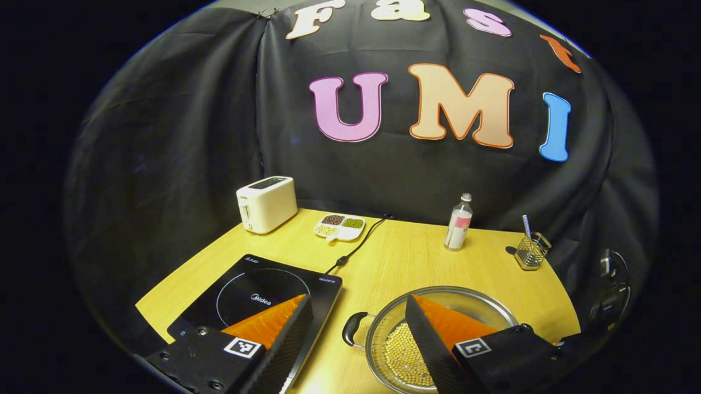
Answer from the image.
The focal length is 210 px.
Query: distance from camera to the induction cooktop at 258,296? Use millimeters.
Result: 305 millimeters
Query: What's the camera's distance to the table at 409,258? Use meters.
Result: 0.499 meters
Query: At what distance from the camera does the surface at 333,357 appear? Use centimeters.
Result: 23.2 centimeters
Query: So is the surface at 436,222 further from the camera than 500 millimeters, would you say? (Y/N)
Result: Y
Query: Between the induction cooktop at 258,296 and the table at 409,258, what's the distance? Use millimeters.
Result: 385 millimeters
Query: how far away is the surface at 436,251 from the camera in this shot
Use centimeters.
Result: 52.0 centimeters
